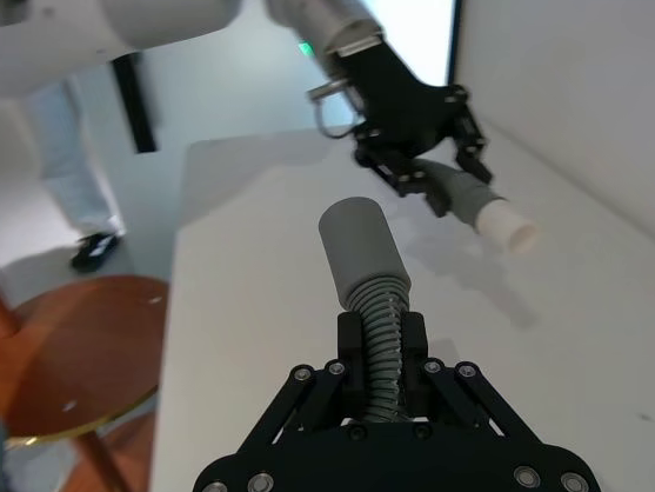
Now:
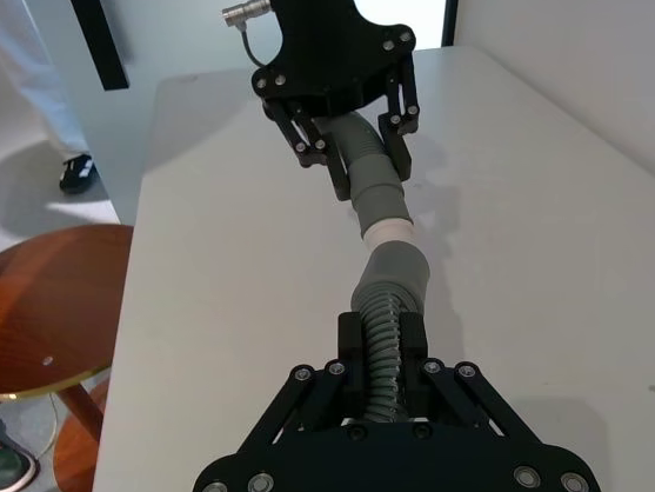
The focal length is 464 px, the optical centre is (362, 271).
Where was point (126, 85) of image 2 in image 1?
[157, 148]
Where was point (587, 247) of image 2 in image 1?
[581, 294]
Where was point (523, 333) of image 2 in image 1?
[526, 371]
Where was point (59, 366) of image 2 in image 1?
[79, 411]
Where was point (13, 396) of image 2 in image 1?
[31, 440]
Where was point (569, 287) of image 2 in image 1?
[566, 330]
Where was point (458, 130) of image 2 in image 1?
hidden
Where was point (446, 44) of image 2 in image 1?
hidden
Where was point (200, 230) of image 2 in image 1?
[230, 279]
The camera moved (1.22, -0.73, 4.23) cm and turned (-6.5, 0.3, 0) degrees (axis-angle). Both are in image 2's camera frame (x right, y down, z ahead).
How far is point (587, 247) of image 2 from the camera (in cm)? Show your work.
Same point in image 1: (581, 294)
Lens distortion: small
With the camera's turn undone = (581, 294) rotated by (6.5, -0.3, 0) degrees = (578, 241)
Shift in x = 578 - 587 = -9 px, too small to triangulate
Depth ~ 40.0 cm
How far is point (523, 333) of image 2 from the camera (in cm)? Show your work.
Same point in image 1: (526, 371)
Lens distortion: small
With the camera's turn undone = (526, 371) rotated by (6.5, -0.3, 0) degrees = (520, 317)
Shift in y = 317 - 333 = -16 px
Pixels from centre = 317 - 271 = 46 px
Depth = (focal length * move down - pixels from centre * move ahead) / shift = (464 * (-0.73) - 46 * 4.23) / (-16) = (-338.72 - 194.58) / (-16) = -533.3 / (-16) = 33.3 cm
